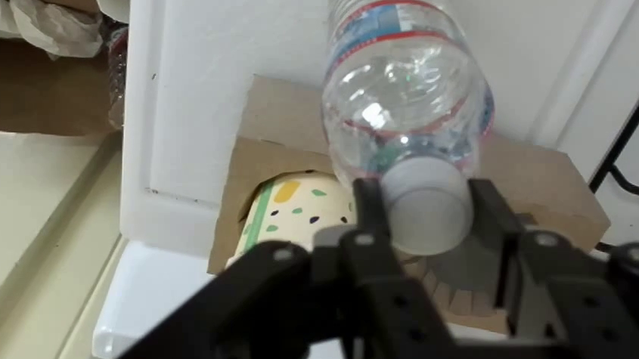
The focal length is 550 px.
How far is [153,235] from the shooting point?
430 millimetres

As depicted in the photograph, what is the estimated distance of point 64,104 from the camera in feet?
1.93

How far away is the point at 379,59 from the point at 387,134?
1.10 inches

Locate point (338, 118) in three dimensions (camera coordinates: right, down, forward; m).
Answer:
(0.007, -0.022, 0.195)

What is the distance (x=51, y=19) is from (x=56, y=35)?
0.02 metres

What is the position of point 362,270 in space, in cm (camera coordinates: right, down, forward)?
(0.9, 1.8, 11.3)

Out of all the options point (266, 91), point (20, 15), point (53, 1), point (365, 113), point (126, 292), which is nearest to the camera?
point (365, 113)

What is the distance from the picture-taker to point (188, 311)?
0.10 metres

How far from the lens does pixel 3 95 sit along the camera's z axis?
1.809 feet

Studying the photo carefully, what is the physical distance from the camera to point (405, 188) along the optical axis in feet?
0.52

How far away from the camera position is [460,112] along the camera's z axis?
0.18 metres

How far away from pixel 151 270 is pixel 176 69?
0.555 ft

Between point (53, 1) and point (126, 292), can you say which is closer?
point (126, 292)

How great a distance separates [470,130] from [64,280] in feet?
1.46

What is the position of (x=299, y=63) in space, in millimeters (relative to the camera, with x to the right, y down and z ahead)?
(-13, -72, 342)

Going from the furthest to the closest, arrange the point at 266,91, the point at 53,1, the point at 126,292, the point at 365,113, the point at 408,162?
the point at 53,1
the point at 126,292
the point at 266,91
the point at 365,113
the point at 408,162

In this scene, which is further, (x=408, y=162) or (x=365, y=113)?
(x=365, y=113)

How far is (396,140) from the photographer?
0.18m

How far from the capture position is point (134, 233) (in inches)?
16.95

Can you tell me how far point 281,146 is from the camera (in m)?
0.29

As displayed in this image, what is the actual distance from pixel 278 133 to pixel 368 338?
20.7 cm

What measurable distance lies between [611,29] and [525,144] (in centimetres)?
8.6

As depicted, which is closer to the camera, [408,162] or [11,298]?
[408,162]
